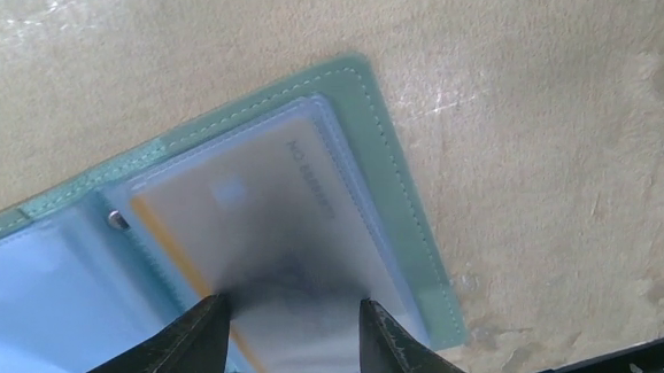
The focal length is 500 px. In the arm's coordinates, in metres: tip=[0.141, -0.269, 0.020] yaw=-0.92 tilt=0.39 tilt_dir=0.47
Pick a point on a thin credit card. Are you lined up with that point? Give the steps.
Thin credit card: at (252, 217)
Where the gripper would land: (291, 288)
Offset right in the picture ≈ -0.011 m
Offset up in the picture ≈ 0.026 m
Picture right, in the arm's axes = (cos(yaw), sin(yaw)) = (cos(-0.92), sin(-0.92)) = (0.606, -0.796)
Picture up, in the arm's axes = (-sin(yaw), cos(yaw)) = (0.796, 0.606)
Move = offset right × picture right + offset up × picture up = -0.011 × (0.606, -0.796) + 0.026 × (0.796, 0.606) = (0.014, 0.025) m
Target = tip + move = (0.141, -0.269) + (0.014, 0.025) = (0.155, -0.244) m
Length of the move = √(0.014² + 0.025²) = 0.029 m
Lined up (within 0.02 m)? 0.029 ≥ 0.02, so no
